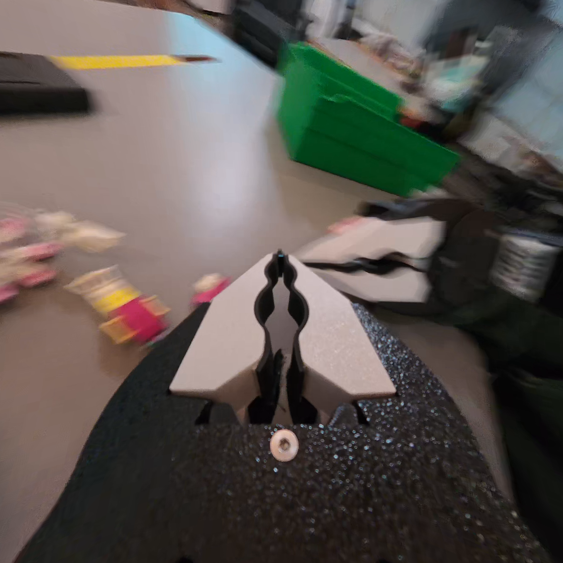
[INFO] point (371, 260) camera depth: 7.5 in
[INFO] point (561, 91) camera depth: 158.9 in
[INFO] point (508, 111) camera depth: 174.2 in
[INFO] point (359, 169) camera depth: 15.7 in
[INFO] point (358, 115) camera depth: 12.5 in
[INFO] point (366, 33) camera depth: 101.0 in
